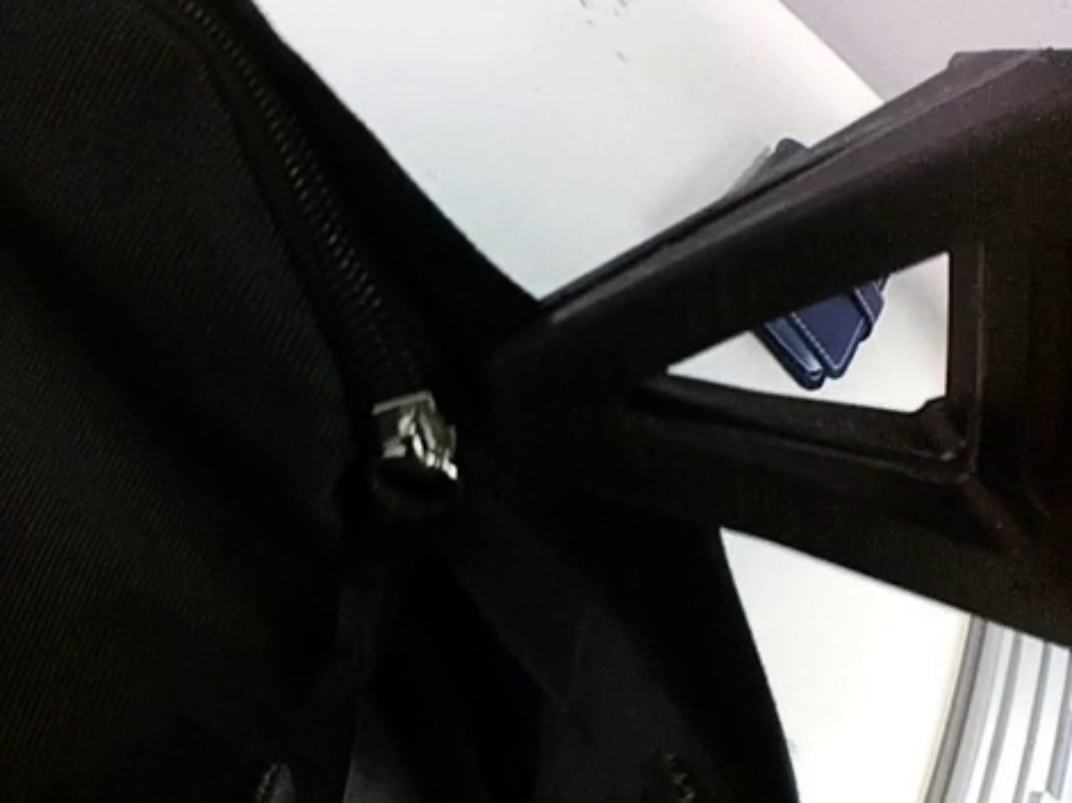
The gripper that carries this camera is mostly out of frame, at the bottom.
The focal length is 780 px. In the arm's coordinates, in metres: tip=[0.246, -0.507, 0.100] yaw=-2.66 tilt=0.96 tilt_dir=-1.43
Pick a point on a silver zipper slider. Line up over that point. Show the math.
Silver zipper slider: pixel (410, 437)
Where the gripper would land: (366, 771)
Offset right in the picture ≈ -0.015 m, after correcting for the viewing angle (in raw pixels, the point is right of the landing spot)
Offset up in the picture ≈ 0.044 m
Picture right, in the arm's axes = (cos(yaw), sin(yaw)) = (cos(-2.66), sin(-2.66)) = (-0.886, -0.463)
Picture up, in the arm's axes = (-sin(yaw), cos(yaw)) = (0.463, -0.886)
Move = offset right * picture right + offset up * picture up = -0.015 * (-0.886, -0.463) + 0.044 * (0.463, -0.886) = (0.034, -0.032) m
Target = tip + move = (0.246, -0.507) + (0.034, -0.032) = (0.280, -0.539) m
Distance to move = sqrt(0.034^2 + (-0.032)^2) = 0.047 m
Lined up before the move (within 0.02 m)? 0.047 >= 0.02, so no
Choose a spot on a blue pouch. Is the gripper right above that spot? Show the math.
Blue pouch: pixel (820, 333)
Where the gripper would land: (366, 771)
Offset right in the picture ≈ 0.177 m
Offset up in the picture ≈ 0.148 m
Picture right, in the arm's axes = (cos(yaw), sin(yaw)) = (cos(-2.66), sin(-2.66)) = (-0.886, -0.463)
Picture up, in the arm's axes = (-sin(yaw), cos(yaw)) = (0.463, -0.886)
Move = offset right * picture right + offset up * picture up = 0.177 * (-0.886, -0.463) + 0.148 * (0.463, -0.886) = (-0.088, -0.213) m
Target = tip + move = (0.246, -0.507) + (-0.088, -0.213) = (0.158, -0.720) m
Distance to move = sqrt((-0.088)^2 + (-0.213)^2) = 0.230 m
Lined up (within 0.02 m)? 0.230 >= 0.02, so no
